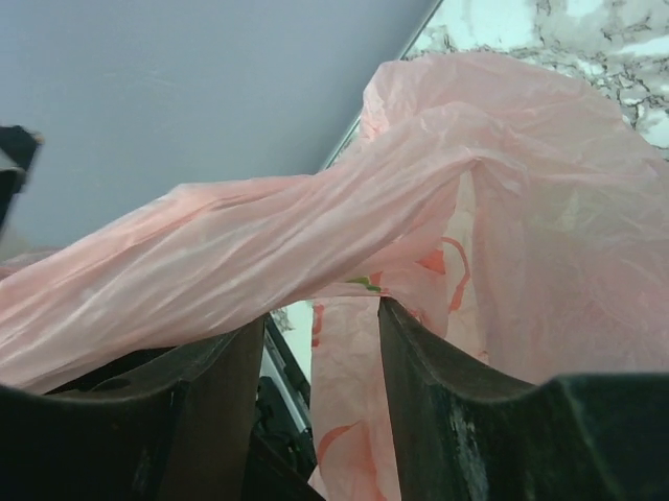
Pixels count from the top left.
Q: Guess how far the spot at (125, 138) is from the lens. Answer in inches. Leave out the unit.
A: 17.7
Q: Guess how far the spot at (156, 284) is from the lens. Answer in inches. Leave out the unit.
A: 4.2
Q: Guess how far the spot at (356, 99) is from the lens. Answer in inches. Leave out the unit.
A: 21.6
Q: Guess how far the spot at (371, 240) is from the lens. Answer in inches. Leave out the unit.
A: 5.0
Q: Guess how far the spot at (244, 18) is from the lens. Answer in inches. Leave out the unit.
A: 17.2
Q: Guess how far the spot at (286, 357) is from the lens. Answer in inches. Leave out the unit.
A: 19.0
